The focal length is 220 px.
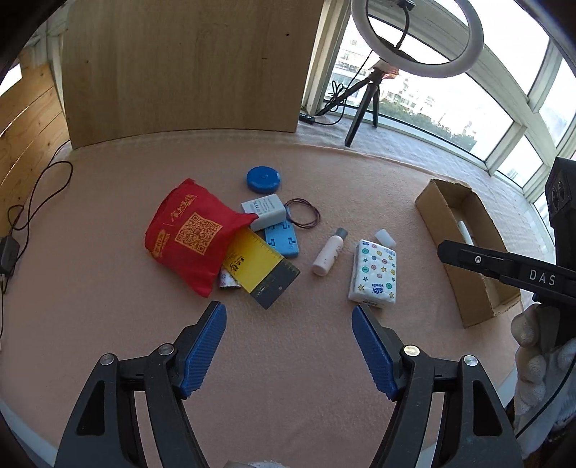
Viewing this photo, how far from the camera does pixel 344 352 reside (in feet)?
0.70

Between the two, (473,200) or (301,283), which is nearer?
(301,283)

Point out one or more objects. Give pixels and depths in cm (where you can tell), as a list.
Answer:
- hair tie (304, 218)
- white charger (263, 211): 25.6 cm
- wooden panel (187, 68): 27.3 cm
- yellow ruler (261, 268): 21.9 cm
- tripod (364, 104): 38.0 cm
- red pouch (193, 230): 20.0 cm

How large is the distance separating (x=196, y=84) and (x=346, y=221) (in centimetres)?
36.4

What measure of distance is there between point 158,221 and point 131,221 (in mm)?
73

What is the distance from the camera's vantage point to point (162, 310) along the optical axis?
0.659 feet

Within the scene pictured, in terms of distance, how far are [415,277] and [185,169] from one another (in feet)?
1.27

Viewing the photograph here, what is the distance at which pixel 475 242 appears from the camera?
35.6 cm

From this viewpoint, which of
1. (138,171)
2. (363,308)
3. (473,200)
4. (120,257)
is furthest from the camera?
(473,200)

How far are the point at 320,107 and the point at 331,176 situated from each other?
251mm

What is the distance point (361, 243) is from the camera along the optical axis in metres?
0.26

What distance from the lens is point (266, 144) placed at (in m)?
0.37

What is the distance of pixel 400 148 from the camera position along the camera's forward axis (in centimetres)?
49.3

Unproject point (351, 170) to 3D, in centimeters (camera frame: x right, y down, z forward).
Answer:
(11.3, -13.6, 37.8)

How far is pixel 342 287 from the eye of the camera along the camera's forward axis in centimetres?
25.5

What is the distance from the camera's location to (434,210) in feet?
1.04

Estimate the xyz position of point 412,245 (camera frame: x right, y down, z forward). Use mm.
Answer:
(193, 0, 312)

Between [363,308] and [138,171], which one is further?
[138,171]
